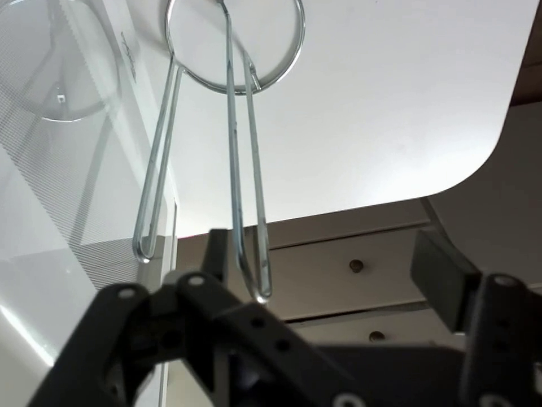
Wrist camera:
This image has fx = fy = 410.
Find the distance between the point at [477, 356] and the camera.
84 millimetres
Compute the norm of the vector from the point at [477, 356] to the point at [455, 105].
422 millimetres
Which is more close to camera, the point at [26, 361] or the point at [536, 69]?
the point at [26, 361]
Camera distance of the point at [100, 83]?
313 millimetres
